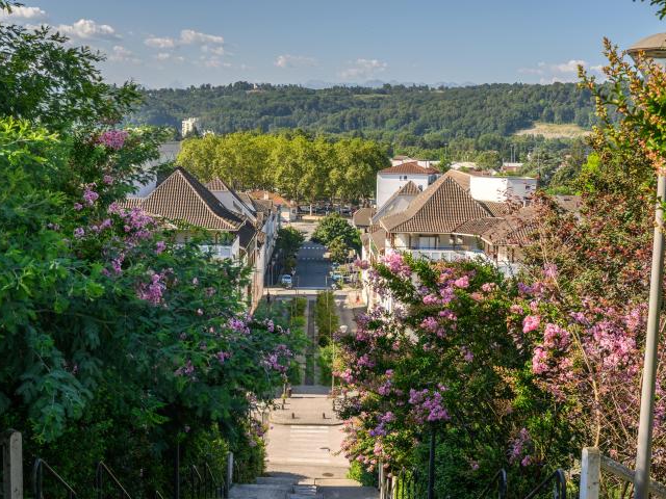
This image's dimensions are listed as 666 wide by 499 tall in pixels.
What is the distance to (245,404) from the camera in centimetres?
910

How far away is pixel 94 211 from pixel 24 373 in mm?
5286

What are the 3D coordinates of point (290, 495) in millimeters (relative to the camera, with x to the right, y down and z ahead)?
(-791, 4614, 15957)

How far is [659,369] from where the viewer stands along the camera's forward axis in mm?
8522

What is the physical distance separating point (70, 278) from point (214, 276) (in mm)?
4075

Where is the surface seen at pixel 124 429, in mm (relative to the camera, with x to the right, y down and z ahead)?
(-2425, 2098, 9856)

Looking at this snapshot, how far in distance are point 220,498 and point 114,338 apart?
28.3ft

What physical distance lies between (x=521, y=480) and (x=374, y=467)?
36.2 ft

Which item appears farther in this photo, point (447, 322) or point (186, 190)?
point (186, 190)

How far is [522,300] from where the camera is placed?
10.8m

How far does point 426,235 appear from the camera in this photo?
40.3m

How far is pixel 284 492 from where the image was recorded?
669 inches

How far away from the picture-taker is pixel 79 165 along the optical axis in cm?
1176

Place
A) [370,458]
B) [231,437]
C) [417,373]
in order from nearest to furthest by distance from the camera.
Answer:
[231,437]
[417,373]
[370,458]

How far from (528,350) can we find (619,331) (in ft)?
7.03

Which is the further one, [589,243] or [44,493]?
[589,243]

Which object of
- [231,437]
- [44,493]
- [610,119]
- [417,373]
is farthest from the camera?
[417,373]

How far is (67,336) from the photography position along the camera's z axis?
7.16 m

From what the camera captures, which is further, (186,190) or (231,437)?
(186,190)

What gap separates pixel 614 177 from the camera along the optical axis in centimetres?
1434

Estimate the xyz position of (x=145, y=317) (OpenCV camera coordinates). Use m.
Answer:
(-1.68, 0.61, 7.57)

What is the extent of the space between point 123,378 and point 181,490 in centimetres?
564

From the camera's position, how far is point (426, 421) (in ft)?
38.5
